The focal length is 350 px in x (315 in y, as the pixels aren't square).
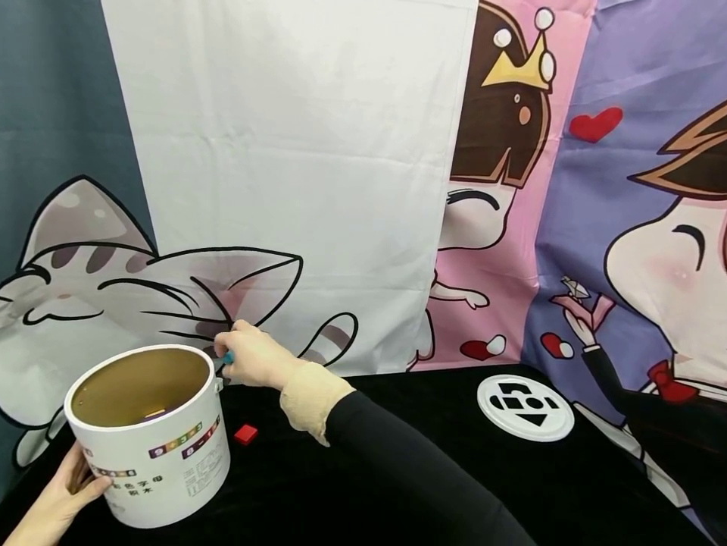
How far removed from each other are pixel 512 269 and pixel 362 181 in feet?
1.171

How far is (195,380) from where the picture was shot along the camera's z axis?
1.856 ft

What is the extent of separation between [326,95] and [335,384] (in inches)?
17.81

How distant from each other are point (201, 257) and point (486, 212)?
520mm

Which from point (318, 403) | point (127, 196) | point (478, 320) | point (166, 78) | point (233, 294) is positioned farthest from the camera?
point (478, 320)

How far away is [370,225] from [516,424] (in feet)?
1.648

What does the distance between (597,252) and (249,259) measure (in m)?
0.614

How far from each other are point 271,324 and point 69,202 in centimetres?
40.2

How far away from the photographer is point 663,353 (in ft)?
1.803

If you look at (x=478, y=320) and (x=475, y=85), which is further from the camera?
(x=478, y=320)

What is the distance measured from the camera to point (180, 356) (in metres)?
0.548

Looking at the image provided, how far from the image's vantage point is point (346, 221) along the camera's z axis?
2.049 ft

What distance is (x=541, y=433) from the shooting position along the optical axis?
667 mm

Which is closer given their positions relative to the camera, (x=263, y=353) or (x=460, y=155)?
(x=263, y=353)

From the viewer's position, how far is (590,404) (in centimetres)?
70.9

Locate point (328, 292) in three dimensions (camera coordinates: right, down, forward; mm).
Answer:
(-69, 42, 691)

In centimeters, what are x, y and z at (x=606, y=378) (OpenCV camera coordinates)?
(43.4, 20.8, 64.6)

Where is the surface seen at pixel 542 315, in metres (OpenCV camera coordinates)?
(0.389, 0.102, 0.782)

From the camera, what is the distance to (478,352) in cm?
83.7

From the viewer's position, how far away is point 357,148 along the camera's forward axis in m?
0.572

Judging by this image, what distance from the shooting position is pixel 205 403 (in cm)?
47.5

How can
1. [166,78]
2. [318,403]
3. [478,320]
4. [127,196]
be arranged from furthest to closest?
[478,320]
[127,196]
[166,78]
[318,403]
